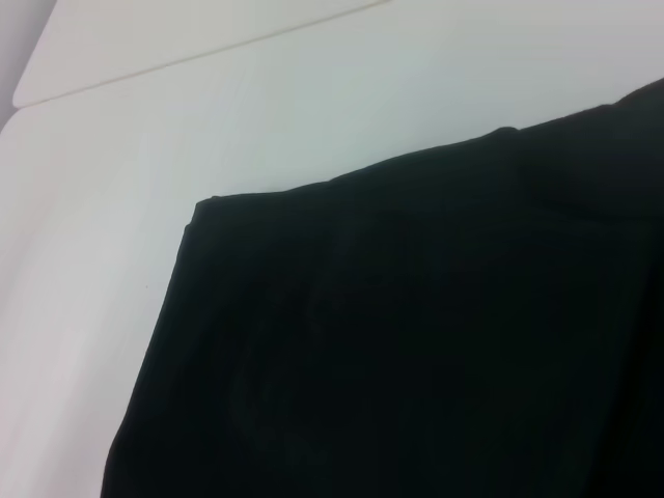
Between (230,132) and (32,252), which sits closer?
(230,132)

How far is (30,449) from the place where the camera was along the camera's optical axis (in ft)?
1.282

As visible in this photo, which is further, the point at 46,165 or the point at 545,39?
the point at 46,165

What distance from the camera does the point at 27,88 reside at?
666mm

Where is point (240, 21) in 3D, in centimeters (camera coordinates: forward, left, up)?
(45.7, 7.1, 16.6)

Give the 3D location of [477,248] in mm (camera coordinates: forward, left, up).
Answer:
(247, -55, 1)

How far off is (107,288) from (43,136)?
250mm

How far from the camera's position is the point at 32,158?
0.583 meters

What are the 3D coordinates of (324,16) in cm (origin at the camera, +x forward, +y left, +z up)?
(39.7, 0.9, 14.7)

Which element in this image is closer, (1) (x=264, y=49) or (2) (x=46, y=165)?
(1) (x=264, y=49)

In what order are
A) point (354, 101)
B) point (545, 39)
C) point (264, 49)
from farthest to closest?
point (264, 49), point (354, 101), point (545, 39)

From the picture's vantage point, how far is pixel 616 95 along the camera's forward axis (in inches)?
9.93

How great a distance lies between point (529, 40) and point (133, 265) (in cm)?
27.0

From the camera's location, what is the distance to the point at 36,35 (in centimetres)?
73.6

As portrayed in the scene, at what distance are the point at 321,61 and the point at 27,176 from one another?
335 millimetres

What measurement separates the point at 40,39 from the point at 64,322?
42.1 centimetres

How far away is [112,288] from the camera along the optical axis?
0.411 meters

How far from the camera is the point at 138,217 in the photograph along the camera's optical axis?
42.9cm

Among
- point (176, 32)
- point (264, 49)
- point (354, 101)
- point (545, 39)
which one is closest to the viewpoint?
point (545, 39)

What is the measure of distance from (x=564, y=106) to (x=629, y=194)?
0.057m

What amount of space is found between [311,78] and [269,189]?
0.075 m

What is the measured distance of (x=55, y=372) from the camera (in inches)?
16.12

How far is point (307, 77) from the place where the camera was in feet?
1.247
